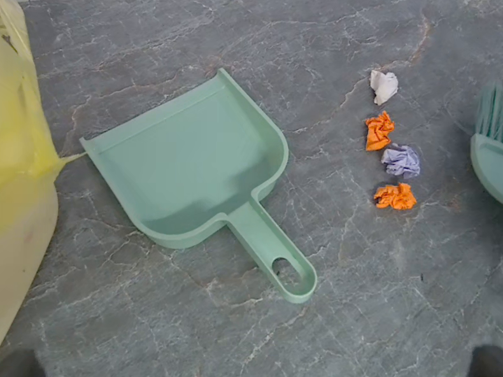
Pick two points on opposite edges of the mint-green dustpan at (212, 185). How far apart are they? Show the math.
Actual size ~ 19.3 cm
Edge pixels: (159, 105), (290, 301)
Size in the image = sqrt((290 - 159)**2 + (301 - 105)**2) = 236 px
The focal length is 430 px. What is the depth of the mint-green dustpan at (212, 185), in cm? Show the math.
Distance from the camera = focal length * actual size / size in the image = 430 * 19.3 / 236 = 35.2 cm
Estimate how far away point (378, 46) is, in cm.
47.2
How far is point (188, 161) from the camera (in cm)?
37.1
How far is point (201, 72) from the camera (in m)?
0.42
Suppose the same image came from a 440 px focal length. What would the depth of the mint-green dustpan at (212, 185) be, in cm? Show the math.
Distance from the camera = focal length * actual size / size in the image = 440 * 19.3 / 236 = 36.0 cm
